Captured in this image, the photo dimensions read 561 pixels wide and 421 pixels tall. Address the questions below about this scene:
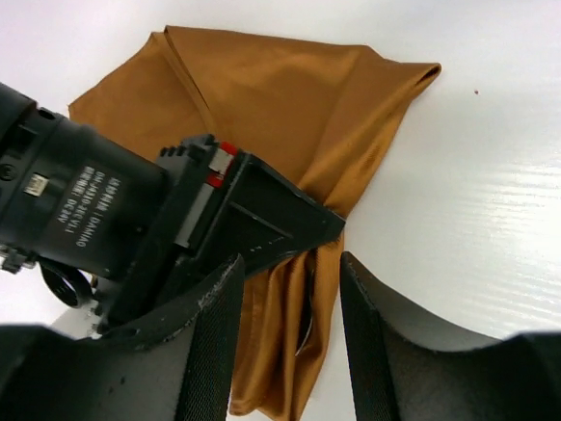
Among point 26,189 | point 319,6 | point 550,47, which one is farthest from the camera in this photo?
point 319,6

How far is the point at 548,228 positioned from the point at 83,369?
0.696 feet

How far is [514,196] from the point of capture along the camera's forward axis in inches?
7.64

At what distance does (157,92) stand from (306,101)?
145 mm

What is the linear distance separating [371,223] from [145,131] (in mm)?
215

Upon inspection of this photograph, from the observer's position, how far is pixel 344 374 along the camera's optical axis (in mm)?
217

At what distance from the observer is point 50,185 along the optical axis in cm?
14.2

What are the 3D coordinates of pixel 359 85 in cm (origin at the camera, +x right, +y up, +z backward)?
(4.7, 7.5, -22.6)

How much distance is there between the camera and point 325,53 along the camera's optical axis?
0.260m

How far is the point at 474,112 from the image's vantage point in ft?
0.690

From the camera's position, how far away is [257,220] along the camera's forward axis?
0.617ft

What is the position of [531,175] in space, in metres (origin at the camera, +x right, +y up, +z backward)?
(0.131, 0.018, -0.192)

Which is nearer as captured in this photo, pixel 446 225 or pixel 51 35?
pixel 446 225

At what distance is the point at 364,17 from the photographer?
25.2 cm

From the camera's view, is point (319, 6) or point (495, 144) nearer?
point (495, 144)

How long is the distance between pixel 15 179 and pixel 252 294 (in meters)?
0.147

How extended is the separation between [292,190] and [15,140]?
117 mm

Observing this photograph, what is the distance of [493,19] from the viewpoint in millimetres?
214

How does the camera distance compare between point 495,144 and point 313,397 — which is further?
point 313,397

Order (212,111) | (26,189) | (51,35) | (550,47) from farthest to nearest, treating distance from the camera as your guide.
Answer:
(51,35) → (212,111) → (550,47) → (26,189)

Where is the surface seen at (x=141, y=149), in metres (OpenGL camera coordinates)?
(-0.120, 0.052, -0.328)

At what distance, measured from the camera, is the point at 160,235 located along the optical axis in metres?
0.154

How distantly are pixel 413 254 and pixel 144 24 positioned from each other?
32.0cm
